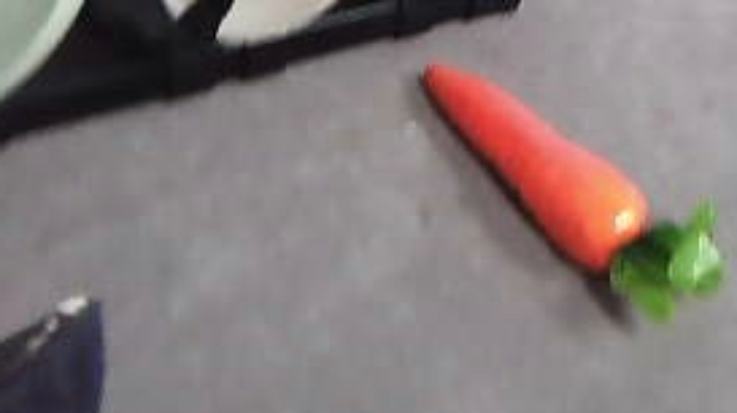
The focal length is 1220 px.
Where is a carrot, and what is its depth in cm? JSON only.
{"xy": [584, 201], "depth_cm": 55.4}
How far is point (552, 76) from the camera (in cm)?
67.2
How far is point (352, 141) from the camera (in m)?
0.572
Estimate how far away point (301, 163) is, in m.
0.550
